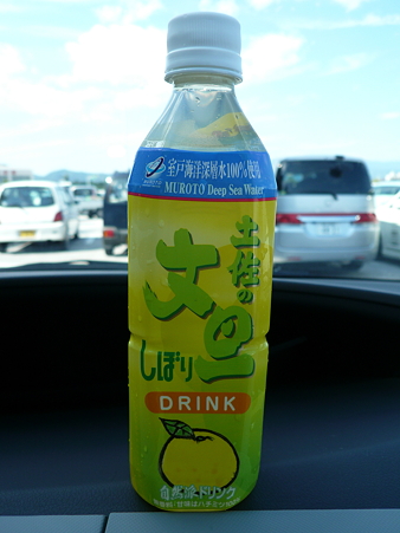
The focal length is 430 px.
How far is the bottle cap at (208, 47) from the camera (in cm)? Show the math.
Edge pixels: (166, 47), (241, 47)
Real size: about 3.1 cm
Size in pixels = 241 - 166 = 75 px
Distance from the camera = focal length * real size / size in pixels = 430 * 3.1 / 75 = 17.8 cm
